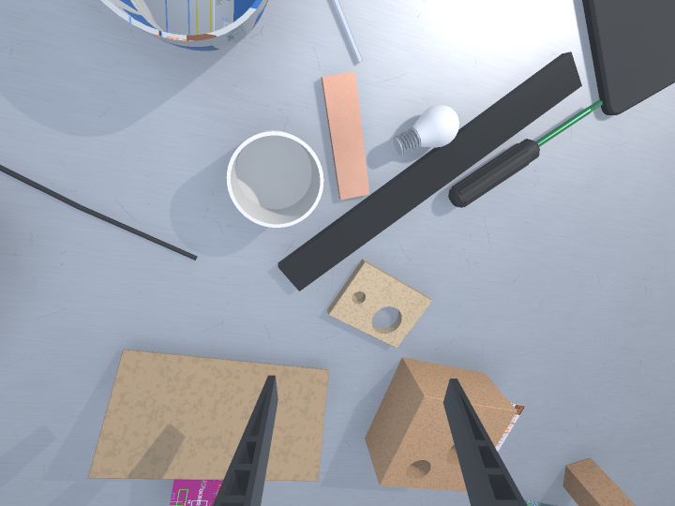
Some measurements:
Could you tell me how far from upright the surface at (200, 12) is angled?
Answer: 90 deg
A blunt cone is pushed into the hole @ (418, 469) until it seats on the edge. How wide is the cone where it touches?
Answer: 0.022 meters
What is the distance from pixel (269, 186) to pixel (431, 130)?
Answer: 0.113 meters
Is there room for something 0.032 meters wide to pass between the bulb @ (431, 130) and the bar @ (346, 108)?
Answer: no
